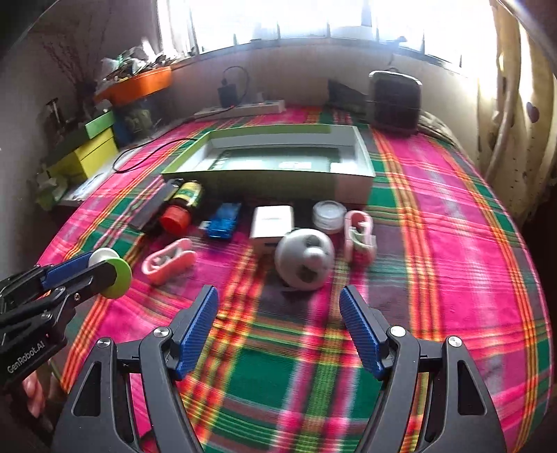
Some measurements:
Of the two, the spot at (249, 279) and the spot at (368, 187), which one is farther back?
Farther: the spot at (368, 187)

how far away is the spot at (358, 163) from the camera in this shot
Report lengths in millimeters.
262 mm or so.

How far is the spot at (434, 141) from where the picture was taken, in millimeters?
The depth is 351 mm.

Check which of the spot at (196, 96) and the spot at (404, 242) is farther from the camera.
It would be the spot at (196, 96).

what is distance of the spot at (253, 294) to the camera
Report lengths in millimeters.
Its depth is about 152 mm.

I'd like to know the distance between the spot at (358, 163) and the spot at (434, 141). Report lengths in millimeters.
Approximately 282 mm.

